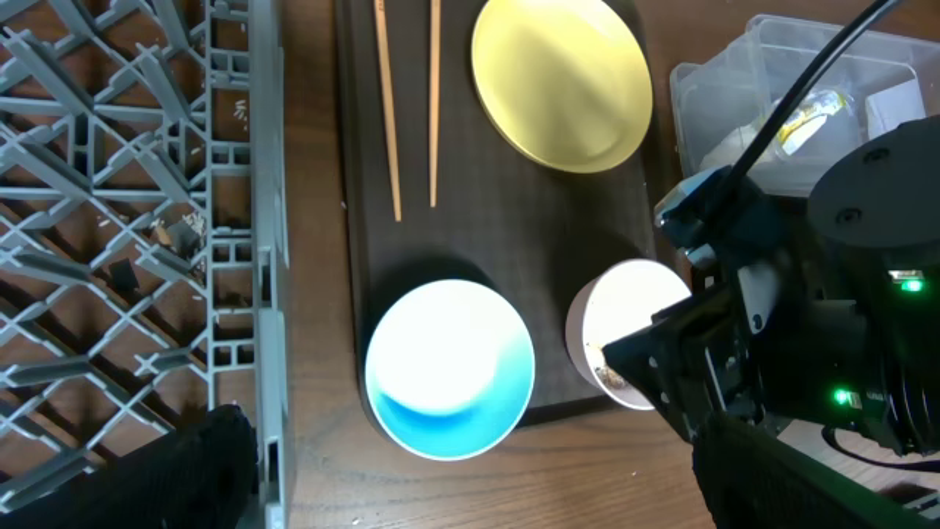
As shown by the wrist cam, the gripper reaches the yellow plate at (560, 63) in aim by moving up.
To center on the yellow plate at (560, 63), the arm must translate right.
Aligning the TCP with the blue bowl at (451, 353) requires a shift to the left.
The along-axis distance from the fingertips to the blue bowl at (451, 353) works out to 23 centimetres.
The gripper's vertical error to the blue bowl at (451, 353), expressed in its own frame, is 15 centimetres down.
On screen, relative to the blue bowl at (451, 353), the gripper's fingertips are lower.
